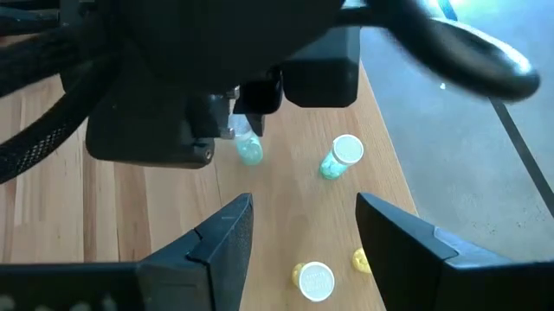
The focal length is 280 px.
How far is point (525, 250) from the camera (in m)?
1.30
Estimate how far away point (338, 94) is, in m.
0.16
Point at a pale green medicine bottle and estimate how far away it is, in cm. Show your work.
Pixel: (344, 155)
Edges: (331, 149), (349, 166)
Span in pixels = √((349 - 331)² + (166 - 149)²) = 25 px
Actual span ≈ 2.0 cm
Depth = focal length · actual span / span in pixels = 280 · 2.0 / 25 = 22.4 cm
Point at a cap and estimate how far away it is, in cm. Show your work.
Pixel: (316, 277)
Edges: (299, 282), (334, 282)
Span in pixels = 334 - 299 = 35 px
Actual span ≈ 2.6 cm
Depth = focal length · actual span / span in pixels = 280 · 2.6 / 35 = 20.8 cm
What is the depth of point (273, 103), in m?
0.18
